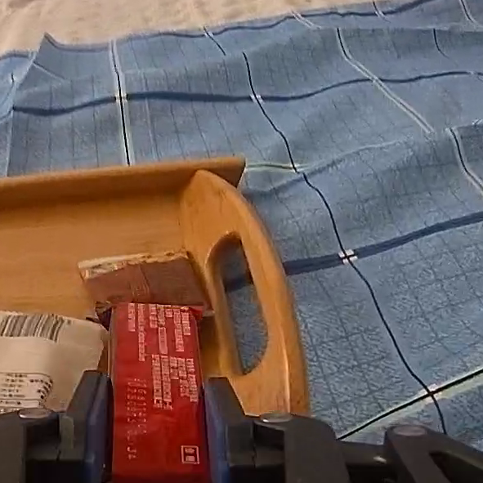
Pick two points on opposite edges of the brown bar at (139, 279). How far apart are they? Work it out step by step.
True span ≈ 5.5 cm
Edges: (83, 279), (199, 279)
Apparent span = 199 - 83 = 116 px
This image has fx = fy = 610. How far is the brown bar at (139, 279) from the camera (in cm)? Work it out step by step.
Distance from the camera = focal length · true span / apparent span = 610 · 5.5 / 116 = 28.9 cm
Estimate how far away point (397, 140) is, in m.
0.40
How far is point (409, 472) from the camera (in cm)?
7.5
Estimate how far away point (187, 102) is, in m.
0.46
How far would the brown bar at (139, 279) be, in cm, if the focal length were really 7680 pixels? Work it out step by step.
Distance from the camera = focal length · true span / apparent span = 7680 · 5.5 / 116 = 364.1 cm
